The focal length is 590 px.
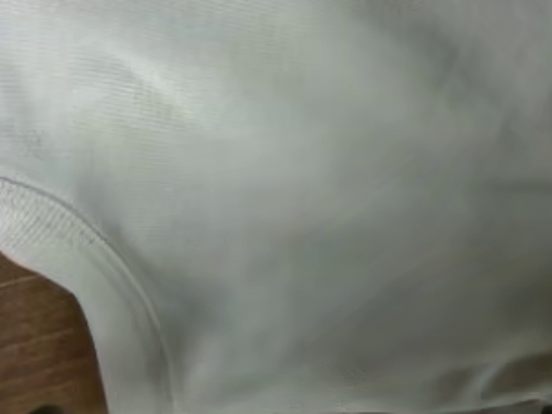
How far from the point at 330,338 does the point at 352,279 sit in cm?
1.8

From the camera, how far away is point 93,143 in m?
0.113

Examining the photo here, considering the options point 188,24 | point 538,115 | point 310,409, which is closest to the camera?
point 188,24

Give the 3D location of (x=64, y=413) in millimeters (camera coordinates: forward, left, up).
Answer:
(137, 49, -48)

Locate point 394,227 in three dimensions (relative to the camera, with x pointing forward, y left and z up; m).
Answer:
(0.141, -0.029, -0.005)

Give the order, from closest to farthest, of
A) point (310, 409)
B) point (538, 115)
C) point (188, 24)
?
point (188, 24) < point (538, 115) < point (310, 409)

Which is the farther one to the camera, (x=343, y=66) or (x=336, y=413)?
(x=336, y=413)

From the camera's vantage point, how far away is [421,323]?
0.516 feet

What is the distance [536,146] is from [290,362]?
0.082 metres

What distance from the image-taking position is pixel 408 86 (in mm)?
126

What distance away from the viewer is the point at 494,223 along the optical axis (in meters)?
0.150

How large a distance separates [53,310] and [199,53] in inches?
2.41

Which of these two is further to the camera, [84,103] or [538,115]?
[538,115]

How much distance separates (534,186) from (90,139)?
0.108 m

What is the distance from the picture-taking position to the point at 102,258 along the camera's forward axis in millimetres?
123

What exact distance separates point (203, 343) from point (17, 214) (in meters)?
0.051

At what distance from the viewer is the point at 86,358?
0.437ft

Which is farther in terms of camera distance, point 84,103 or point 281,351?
point 281,351

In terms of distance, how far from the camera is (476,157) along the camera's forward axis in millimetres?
139

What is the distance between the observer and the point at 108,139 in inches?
4.48

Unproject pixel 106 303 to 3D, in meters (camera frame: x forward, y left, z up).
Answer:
(0.127, 0.036, -0.021)

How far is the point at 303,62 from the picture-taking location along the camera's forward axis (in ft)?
0.383
